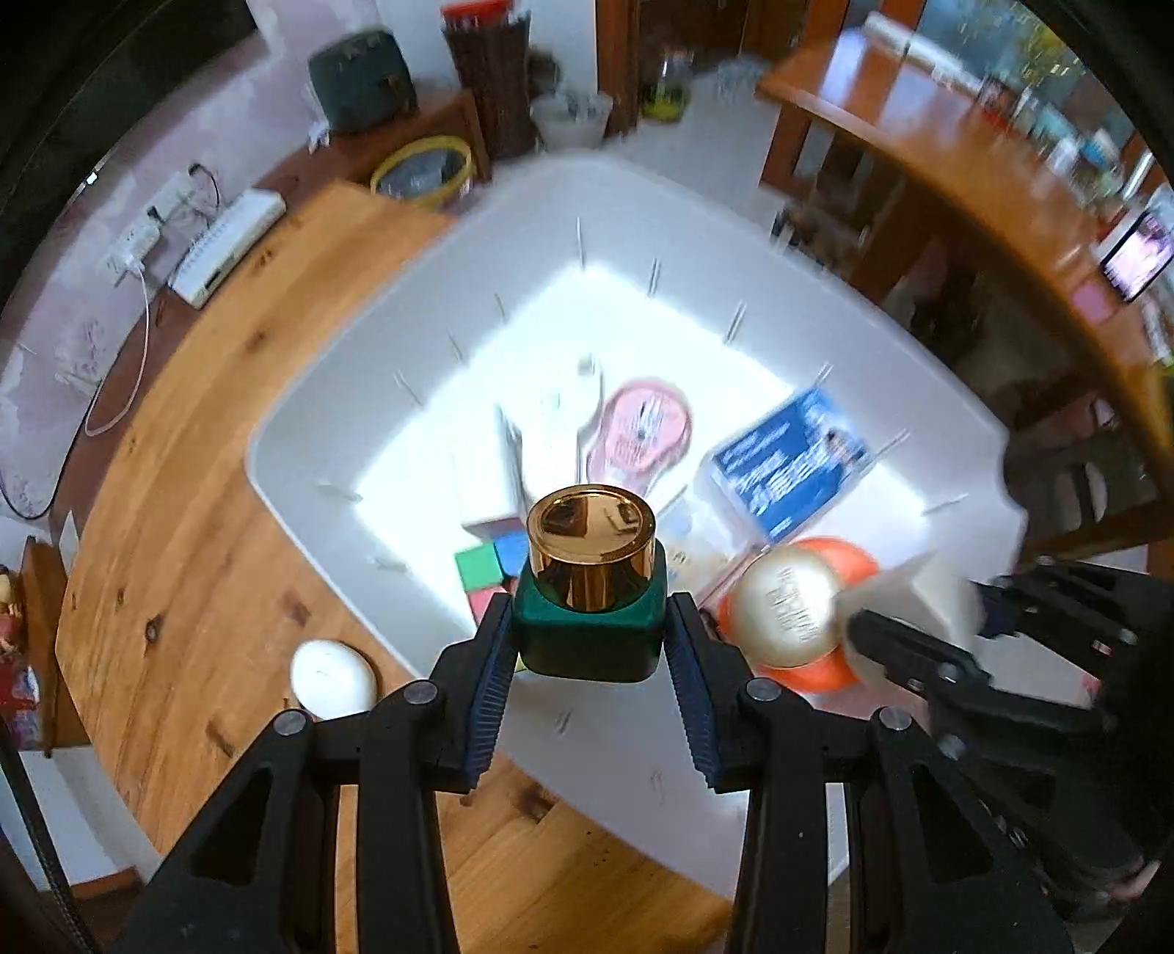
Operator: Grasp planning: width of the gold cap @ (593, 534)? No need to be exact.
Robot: 3 cm
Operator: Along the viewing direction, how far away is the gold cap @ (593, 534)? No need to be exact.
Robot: 11 cm
